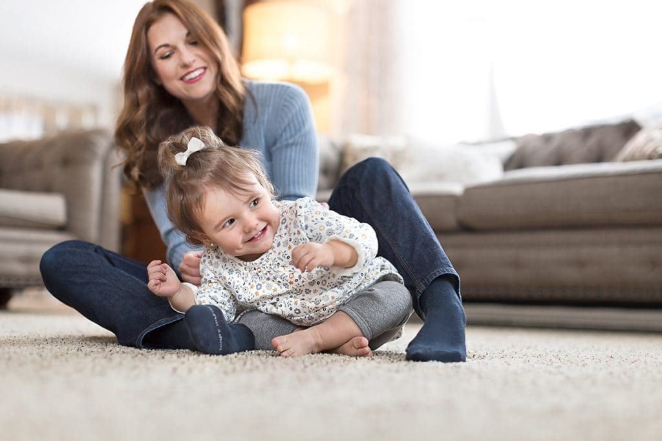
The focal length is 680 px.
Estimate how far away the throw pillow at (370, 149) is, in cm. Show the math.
Edge pixels: (341, 152), (405, 149)
Real size ≈ 27.0 cm
Apparent size = sqrt((405 - 341)^2 + (152 - 149)^2) = 64 px
Distance from the camera = focal length * real size / apparent size = 680 * 27.0 / 64 = 286.9 cm
